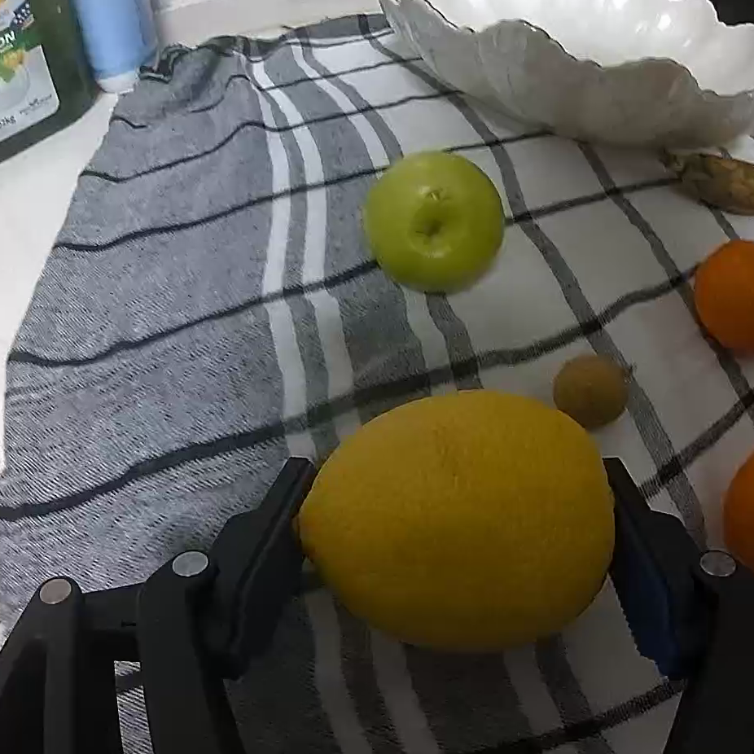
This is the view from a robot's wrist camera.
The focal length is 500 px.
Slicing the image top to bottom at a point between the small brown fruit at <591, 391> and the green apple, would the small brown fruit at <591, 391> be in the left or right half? right
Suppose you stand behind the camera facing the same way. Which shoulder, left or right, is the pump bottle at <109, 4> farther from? right
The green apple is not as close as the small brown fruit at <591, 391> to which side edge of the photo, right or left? right
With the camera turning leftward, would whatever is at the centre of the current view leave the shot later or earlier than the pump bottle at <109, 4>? earlier
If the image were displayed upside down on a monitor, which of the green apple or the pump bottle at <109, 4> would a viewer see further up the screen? the green apple
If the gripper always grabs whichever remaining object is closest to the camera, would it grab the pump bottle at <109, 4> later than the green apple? yes
